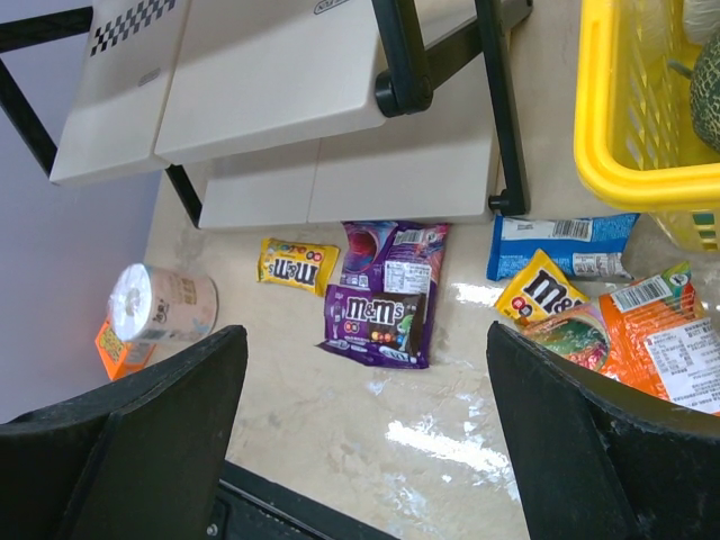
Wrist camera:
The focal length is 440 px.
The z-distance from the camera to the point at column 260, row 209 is 0.61 meters.
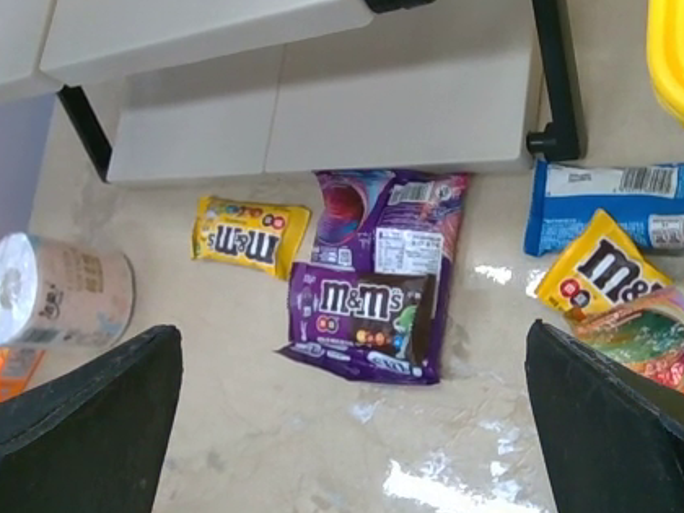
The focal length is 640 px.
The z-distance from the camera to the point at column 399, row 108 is 0.48 meters.
